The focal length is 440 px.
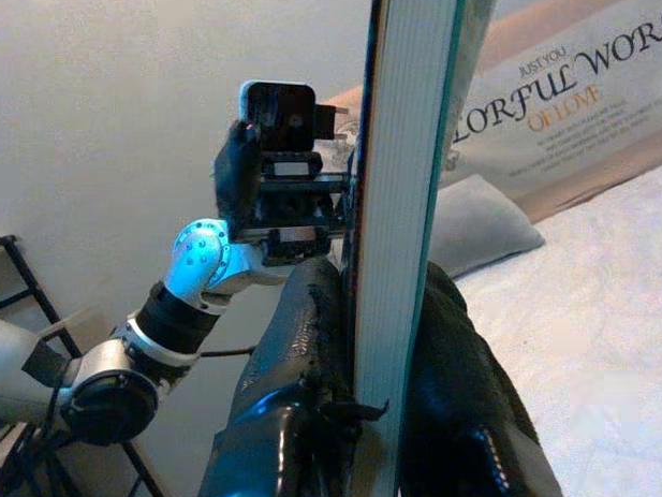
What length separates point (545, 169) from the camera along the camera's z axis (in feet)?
3.29

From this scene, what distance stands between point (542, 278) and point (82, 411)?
0.71 meters

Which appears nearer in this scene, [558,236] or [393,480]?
[393,480]

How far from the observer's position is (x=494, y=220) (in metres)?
0.87

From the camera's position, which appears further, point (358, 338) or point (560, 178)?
point (560, 178)

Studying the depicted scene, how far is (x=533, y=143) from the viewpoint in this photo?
100.7cm

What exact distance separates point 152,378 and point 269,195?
217 mm

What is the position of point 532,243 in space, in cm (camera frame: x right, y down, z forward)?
(39.7, -1.0, 85.4)

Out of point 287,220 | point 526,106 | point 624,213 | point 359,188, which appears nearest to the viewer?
point 359,188

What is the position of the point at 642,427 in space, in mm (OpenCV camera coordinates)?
(287, 165, 403)

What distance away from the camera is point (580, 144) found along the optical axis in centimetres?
99.5

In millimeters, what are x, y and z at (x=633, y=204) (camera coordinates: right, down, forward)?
(597, -87, 857)

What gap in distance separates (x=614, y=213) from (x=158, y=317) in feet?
2.86

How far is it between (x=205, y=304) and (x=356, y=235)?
1.036 ft

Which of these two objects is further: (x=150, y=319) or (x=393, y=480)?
(x=150, y=319)

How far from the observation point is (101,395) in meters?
0.34

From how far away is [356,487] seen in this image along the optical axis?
0.218 ft

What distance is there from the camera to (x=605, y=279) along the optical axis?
664 millimetres

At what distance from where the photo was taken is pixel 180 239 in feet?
1.15

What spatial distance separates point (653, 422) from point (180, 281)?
0.44 meters

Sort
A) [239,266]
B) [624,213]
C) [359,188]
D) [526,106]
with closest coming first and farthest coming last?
[359,188] < [239,266] < [624,213] < [526,106]

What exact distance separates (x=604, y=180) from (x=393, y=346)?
1.12 meters

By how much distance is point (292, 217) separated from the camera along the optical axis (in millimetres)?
247
